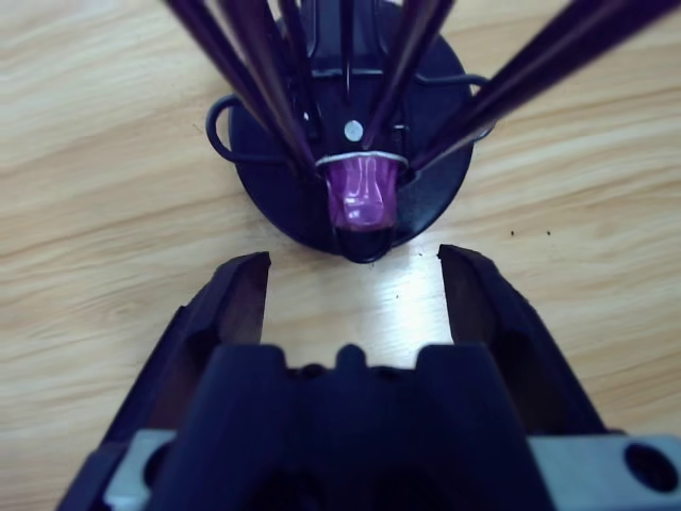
Relative to the camera, is the capsule stand located at (267, 181) nearer than the purple capsule located at (362, 192)? Return a boolean. -> False
Depth reading at the spot at (462, 192)? Answer in a sentence. -> The picture puts the spot at (462, 192) at a depth of 6.2 inches.
Which one is deeper in the image, the spot at (621, 332) or the spot at (153, 143)? Answer in a sentence. -> Depth comparison of the spot at (153, 143) and the spot at (621, 332): the farther is the spot at (621, 332).
